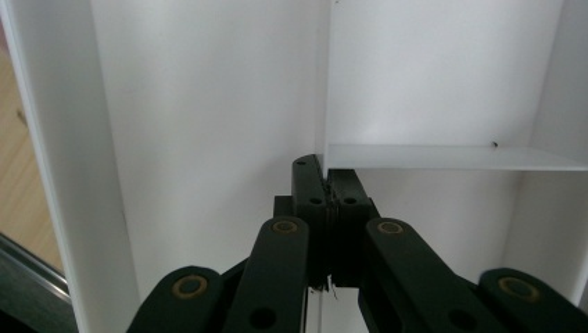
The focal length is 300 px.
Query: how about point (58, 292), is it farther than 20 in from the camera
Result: No.
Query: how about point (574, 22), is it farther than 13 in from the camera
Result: No.
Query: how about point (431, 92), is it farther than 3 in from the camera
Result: Yes.
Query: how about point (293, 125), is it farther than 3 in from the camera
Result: Yes.
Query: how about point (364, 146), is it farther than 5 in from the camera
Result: Yes.
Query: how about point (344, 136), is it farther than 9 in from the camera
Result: No.
